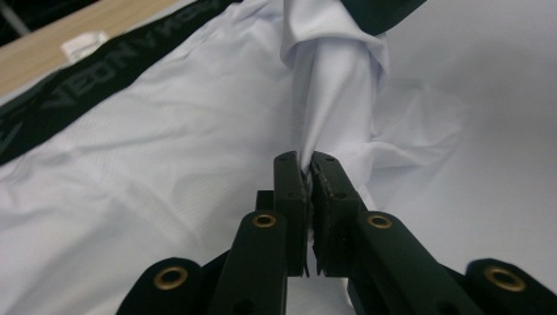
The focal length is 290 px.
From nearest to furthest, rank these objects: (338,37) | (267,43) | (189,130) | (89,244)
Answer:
1. (338,37)
2. (89,244)
3. (189,130)
4. (267,43)

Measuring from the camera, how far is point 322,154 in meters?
0.108

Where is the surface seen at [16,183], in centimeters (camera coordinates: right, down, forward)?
(-15.3, 1.5, 16.6)

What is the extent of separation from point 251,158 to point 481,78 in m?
0.179

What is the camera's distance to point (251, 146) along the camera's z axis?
17.9 cm

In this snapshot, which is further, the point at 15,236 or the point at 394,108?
the point at 394,108

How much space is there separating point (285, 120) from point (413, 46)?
0.127 m

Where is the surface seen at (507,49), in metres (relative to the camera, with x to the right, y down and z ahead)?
(0.182, -0.086, 0.224)

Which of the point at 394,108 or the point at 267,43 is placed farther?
the point at 267,43

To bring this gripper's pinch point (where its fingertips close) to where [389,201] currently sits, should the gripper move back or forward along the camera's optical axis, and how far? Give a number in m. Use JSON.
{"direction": "forward", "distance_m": 0.045}

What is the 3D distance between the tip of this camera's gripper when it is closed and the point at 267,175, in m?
0.057

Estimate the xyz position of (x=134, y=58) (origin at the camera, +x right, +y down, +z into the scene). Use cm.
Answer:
(-10.3, -7.1, 20.2)

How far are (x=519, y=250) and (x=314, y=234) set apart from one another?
125mm

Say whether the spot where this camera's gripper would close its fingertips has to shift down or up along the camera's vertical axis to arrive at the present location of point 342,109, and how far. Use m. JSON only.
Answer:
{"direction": "up", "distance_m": 0.030}

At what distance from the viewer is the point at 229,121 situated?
0.189m

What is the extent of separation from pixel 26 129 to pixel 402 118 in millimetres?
246

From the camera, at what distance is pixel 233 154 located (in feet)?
0.577

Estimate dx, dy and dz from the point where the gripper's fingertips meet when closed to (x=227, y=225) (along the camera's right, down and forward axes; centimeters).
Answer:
(-3.7, 2.9, 4.0)

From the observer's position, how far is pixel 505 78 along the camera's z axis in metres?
0.208

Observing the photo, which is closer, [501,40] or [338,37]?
[338,37]

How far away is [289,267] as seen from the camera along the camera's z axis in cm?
7.8

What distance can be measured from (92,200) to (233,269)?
0.143 metres

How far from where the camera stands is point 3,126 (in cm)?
18.6

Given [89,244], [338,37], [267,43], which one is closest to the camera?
[338,37]

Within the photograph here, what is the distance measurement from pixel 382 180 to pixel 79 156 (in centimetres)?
18.4

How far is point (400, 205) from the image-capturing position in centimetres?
15.7

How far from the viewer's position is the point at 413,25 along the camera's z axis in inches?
9.48
